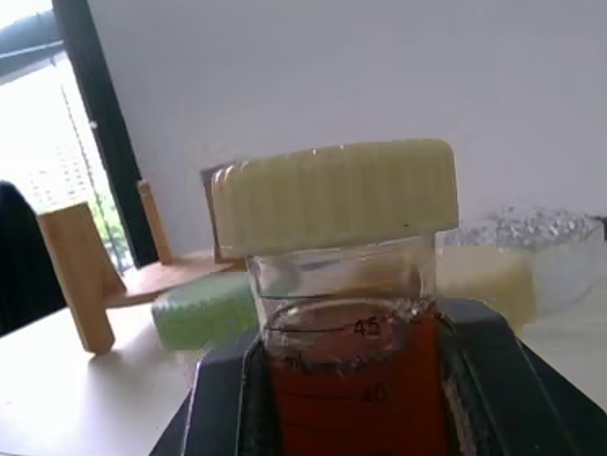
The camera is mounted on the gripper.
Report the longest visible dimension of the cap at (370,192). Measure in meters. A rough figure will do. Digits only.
0.03
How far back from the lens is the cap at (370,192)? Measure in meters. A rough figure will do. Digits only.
0.08
